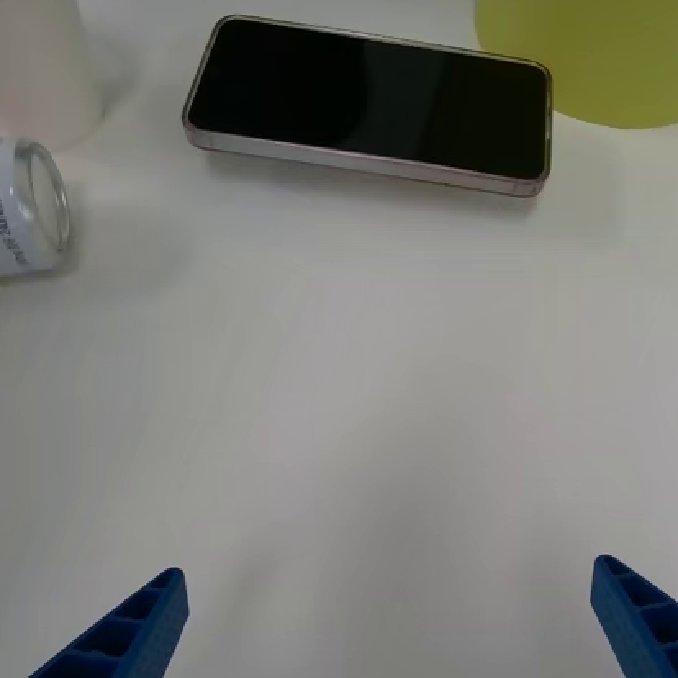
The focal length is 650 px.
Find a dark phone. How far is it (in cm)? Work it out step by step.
Location: (367, 105)
Opposite edges: (195, 78), (550, 132)
Size in the image = sqrt((550 - 195)**2 + (132 - 78)**2) = 359 px
Real size ~ 16.2 cm
Distance = focal length * real size / size in the image = 650 * 16.2 / 359 = 29.3 cm
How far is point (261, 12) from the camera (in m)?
0.37
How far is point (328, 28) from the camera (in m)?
0.31
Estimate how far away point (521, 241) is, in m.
0.31
